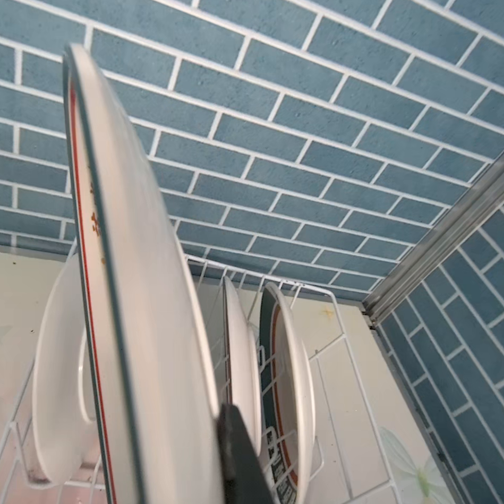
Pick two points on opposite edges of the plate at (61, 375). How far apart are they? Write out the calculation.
True span ≈ 14.8 cm
Edges: (50, 293), (69, 478)
Span in the image = sqrt((69 - 50)^2 + (478 - 293)^2) = 186 px
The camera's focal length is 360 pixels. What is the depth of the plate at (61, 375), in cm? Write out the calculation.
Depth = focal length * true span / span in the image = 360 * 14.8 / 186 = 28.6 cm
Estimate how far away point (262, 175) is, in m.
0.49
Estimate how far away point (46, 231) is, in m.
0.52
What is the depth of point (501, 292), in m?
0.51
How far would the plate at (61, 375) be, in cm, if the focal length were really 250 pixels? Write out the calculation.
Depth = focal length * true span / span in the image = 250 * 14.8 / 186 = 19.9 cm
